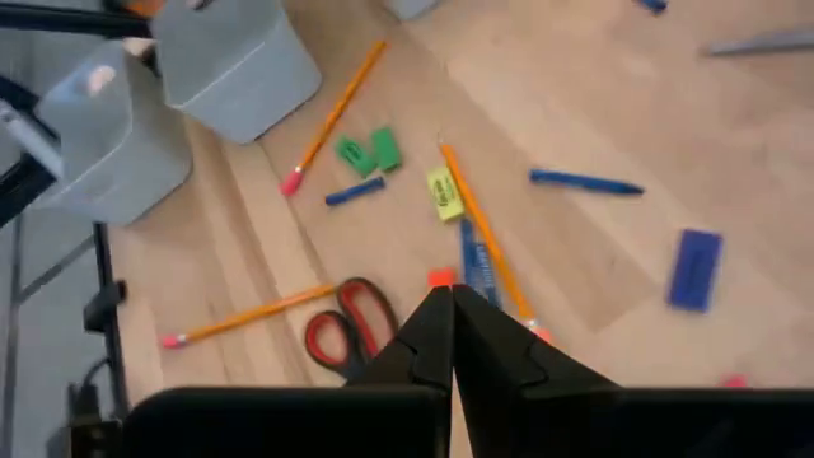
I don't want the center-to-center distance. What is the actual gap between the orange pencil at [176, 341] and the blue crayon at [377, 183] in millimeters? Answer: 75 mm
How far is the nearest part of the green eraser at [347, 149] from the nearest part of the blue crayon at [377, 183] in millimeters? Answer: 10 mm
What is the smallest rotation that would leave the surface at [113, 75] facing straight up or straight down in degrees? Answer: 76°
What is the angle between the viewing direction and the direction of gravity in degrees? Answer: 32°
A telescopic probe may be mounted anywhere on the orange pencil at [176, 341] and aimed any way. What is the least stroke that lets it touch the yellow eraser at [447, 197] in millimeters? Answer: 103 mm
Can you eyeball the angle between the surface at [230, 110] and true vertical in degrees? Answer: 5°
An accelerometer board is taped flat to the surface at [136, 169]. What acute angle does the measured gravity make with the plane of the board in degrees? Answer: 5°
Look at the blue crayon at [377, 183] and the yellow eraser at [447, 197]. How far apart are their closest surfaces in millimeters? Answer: 41 mm
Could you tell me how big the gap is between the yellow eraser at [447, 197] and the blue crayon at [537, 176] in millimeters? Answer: 52 mm
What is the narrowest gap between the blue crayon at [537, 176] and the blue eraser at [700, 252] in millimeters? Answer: 36 mm
